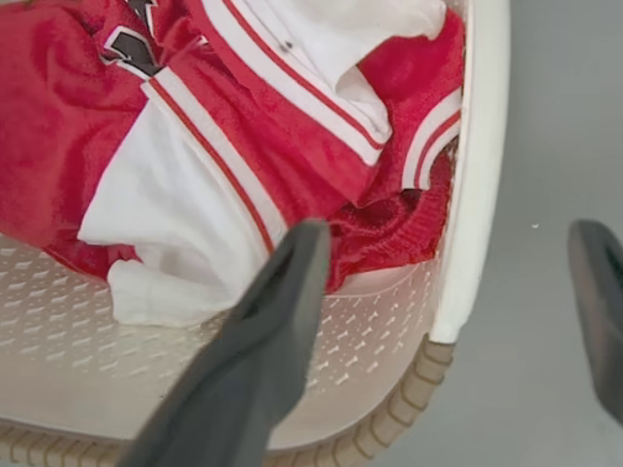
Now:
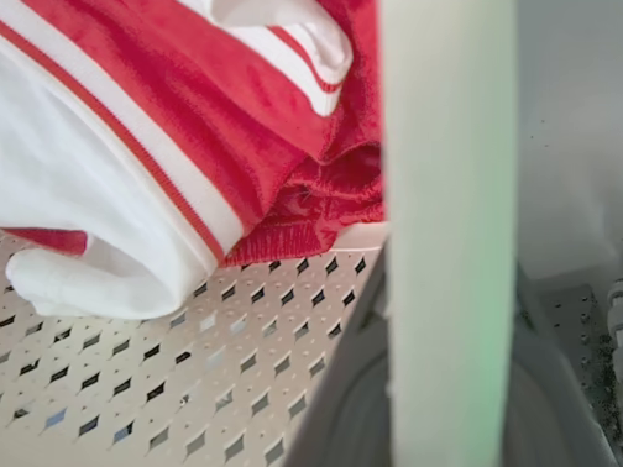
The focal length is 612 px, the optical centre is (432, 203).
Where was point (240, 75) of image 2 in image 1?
[317, 146]
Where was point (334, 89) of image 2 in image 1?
[380, 148]
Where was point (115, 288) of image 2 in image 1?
[194, 288]
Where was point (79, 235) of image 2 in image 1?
[173, 249]
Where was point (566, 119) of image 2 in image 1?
[515, 206]
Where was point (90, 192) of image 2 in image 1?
[195, 214]
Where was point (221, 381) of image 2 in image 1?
hidden
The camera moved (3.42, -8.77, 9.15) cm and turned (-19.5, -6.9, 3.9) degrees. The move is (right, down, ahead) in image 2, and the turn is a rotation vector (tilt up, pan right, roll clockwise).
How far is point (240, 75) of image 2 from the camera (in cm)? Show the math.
Same point in image 1: (317, 146)
Lens distortion: small
Corrected for the turn = (317, 146) rotated by (19.5, 6.9, -3.9) degrees = (374, -71)
Shift in y = -71 − 75 = -146 px
Pixels from centre = -71 − 203 = -274 px
Depth = (focal length × move down − pixels from centre × move ahead) / shift = (612 × (-8.77) − (-274) × 9.15) / (-146) = (-5367.24 − (-2507.1)) / (-146) = -2860.14 / (-146) = 19.6 cm
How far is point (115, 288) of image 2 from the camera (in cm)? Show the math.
Same point in image 1: (194, 288)
Lens distortion: small
Corrected for the turn = (194, 288) rotated by (19.5, 6.9, -3.9) degrees = (274, 91)
Shift in y = 91 − 288 = -197 px
Pixels from centre = 91 − 203 = -112 px
Depth = (focal length × move down − pixels from centre × move ahead) / shift = (612 × (-8.77) − (-112) × 9.15) / (-197) = (-5367.24 − (-1024.8)) / (-197) = -4342.44 / (-197) = 22.0 cm
